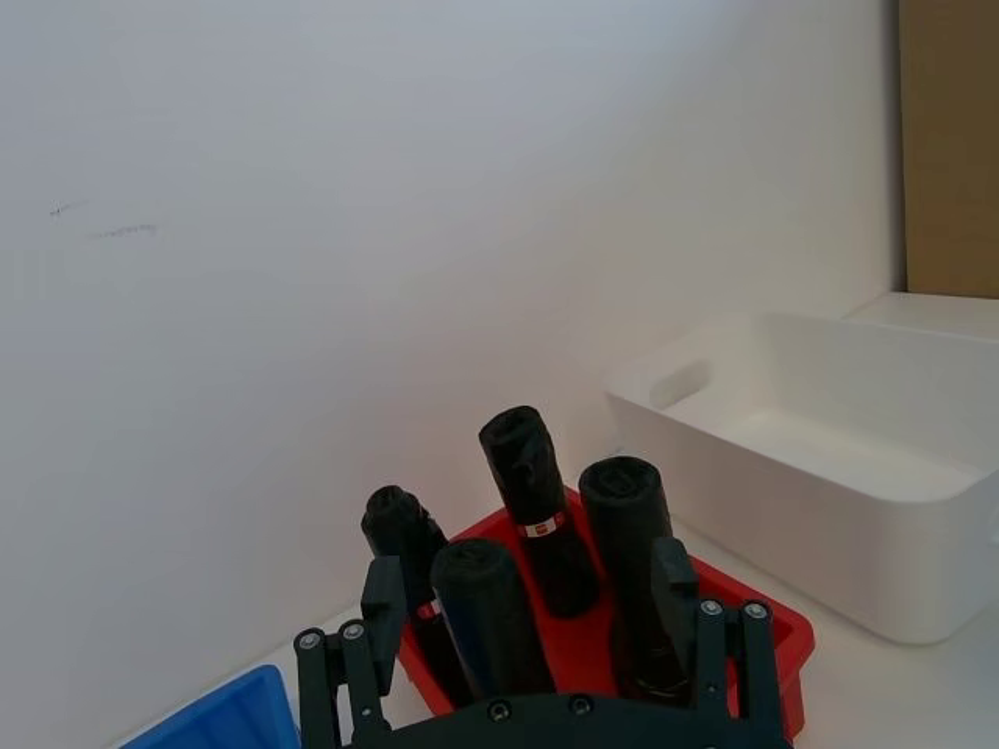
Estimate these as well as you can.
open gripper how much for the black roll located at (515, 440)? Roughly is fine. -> 4 centimeters
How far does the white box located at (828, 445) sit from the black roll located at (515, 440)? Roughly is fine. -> 32 centimeters
